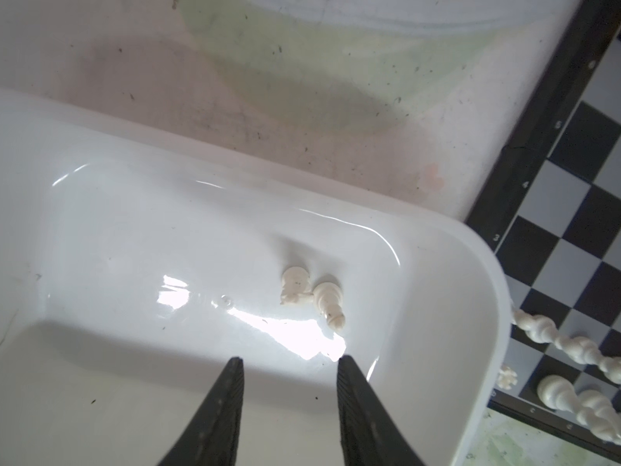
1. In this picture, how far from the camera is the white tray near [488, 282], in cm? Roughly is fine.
11 centimeters
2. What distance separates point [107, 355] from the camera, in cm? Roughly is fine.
16 centimeters
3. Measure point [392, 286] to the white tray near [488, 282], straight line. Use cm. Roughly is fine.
7 centimeters
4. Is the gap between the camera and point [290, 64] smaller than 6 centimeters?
No
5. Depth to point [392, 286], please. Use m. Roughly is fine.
0.17 meters
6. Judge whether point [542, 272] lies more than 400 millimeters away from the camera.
No
